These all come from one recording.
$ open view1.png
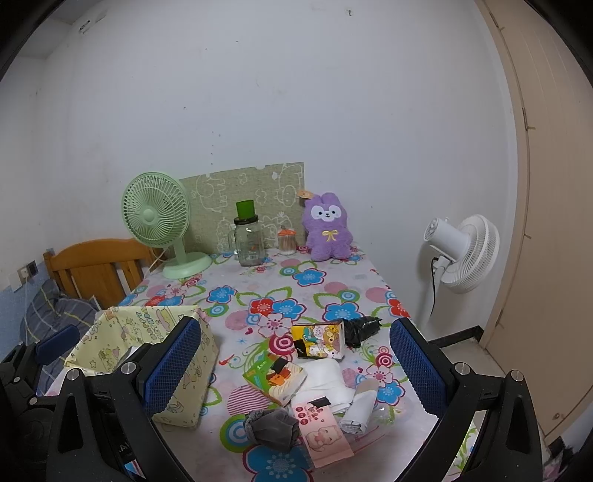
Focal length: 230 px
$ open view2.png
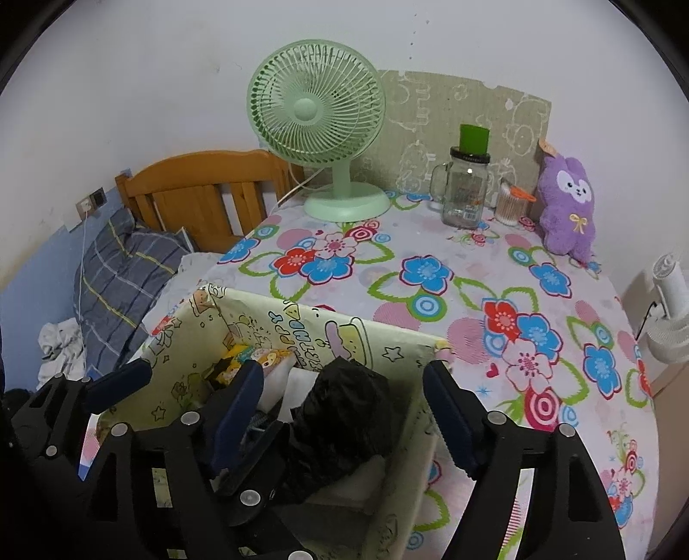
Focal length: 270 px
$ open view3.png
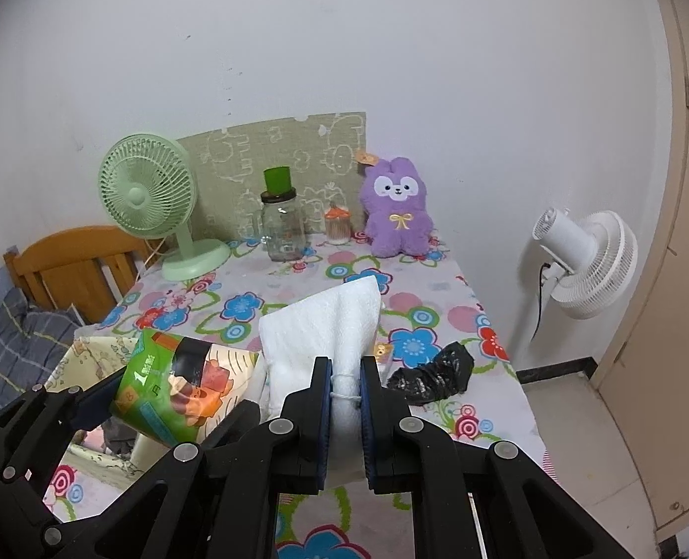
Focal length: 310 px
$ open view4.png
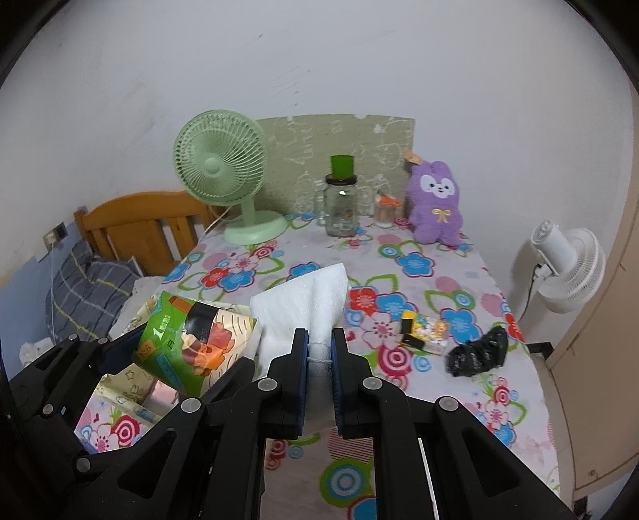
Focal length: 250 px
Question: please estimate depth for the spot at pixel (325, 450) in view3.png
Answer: The spot at pixel (325, 450) in view3.png sits about 7.3 cm away.

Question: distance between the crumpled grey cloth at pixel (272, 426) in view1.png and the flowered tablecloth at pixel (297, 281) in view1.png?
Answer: Around 38.9 cm.

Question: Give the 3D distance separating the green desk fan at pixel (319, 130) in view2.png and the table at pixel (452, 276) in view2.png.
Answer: It's about 28.0 cm.

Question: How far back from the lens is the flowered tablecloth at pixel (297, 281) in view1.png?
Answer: Roughly 55.4 cm.

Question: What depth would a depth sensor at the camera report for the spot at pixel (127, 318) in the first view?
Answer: That's 30.8 cm.

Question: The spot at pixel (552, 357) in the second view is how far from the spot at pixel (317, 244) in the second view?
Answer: They're about 37.3 cm apart.

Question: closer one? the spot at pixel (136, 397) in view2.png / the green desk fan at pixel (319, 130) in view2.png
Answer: The spot at pixel (136, 397) in view2.png is the nearer one.

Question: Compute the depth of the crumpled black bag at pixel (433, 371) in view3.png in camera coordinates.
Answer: Looks like 31.9 cm.

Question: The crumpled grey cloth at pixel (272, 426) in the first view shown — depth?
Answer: It's 18.1 cm away.

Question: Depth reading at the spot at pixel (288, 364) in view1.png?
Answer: The spot at pixel (288, 364) in view1.png sits about 27.0 cm away.

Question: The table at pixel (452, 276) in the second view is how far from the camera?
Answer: Looks like 34.2 cm.

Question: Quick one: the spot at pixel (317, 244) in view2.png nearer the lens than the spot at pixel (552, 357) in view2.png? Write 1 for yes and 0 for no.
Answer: 0

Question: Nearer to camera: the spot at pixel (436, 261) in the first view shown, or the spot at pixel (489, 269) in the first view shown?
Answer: The spot at pixel (489, 269) in the first view shown is nearer the lens.

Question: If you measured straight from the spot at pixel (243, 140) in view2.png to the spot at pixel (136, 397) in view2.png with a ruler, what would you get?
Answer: Roughly 67.4 cm in a straight line.

